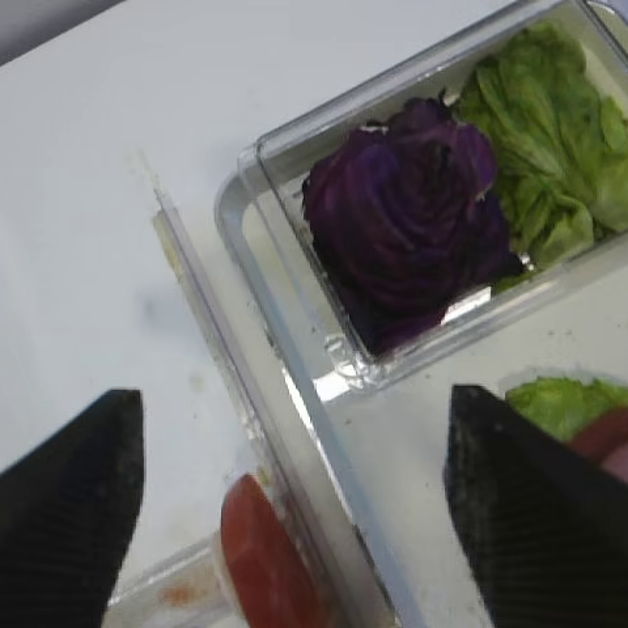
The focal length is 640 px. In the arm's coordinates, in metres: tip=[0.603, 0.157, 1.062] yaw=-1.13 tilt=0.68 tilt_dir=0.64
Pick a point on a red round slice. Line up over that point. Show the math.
Red round slice: pixel (279, 595)
Where the gripper would land: (355, 458)
Offset right in the image ~ -0.031 m
Offset up in the image ~ -0.057 m
Image right, in the arm's axes = (cos(yaw), sin(yaw)) = (cos(-1.13), sin(-1.13)) = (0.427, -0.904)
Image up, in the arm's axes = (-sin(yaw), cos(yaw)) = (0.904, 0.427)
Move = offset right * image right + offset up * image up = -0.031 * (0.427, -0.904) + (-0.057) * (0.904, 0.427) = (-0.065, 0.004) m
Target = tip + move = (0.603, 0.157) + (-0.065, 0.004) = (0.538, 0.161) m
Distance to move = sqrt((-0.065)**2 + 0.004**2) = 0.065 m
Lined up to begin with (within 0.02 m)? 0.065 >= 0.02, so no
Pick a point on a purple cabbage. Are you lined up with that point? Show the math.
Purple cabbage: pixel (403, 215)
Where the gripper would land: (355, 458)
Offset right in the image ~ 0.030 m
Offset up in the image ~ 0.118 m
Image right, in the arm's axes = (cos(yaw), sin(yaw)) = (cos(-1.13), sin(-1.13)) = (0.427, -0.904)
Image up, in the arm's axes = (-sin(yaw), cos(yaw)) = (0.904, 0.427)
Move = offset right * image right + offset up * image up = 0.030 * (0.427, -0.904) + 0.118 * (0.904, 0.427) = (0.119, 0.023) m
Target = tip + move = (0.603, 0.157) + (0.119, 0.023) = (0.722, 0.180) m
Distance to move = sqrt(0.119**2 + 0.023**2) = 0.121 m
Lined up (within 0.02 m)? 0.121 >= 0.02, so no
